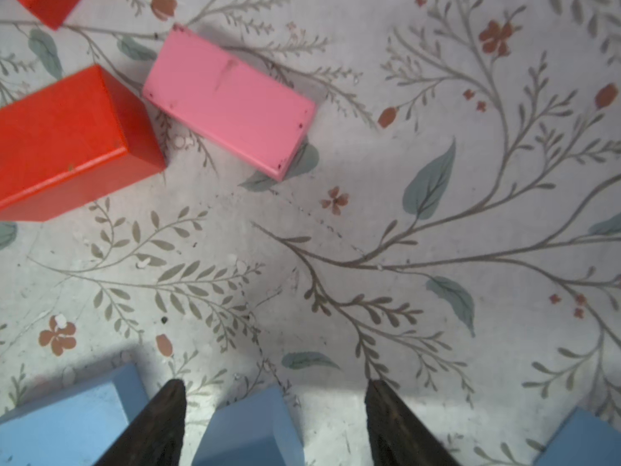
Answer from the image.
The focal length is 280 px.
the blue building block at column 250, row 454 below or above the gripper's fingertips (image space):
below
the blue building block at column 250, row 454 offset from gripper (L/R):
0.4 in to the left
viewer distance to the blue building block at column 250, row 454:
3.7 in
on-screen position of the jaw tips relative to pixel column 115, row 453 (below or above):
above
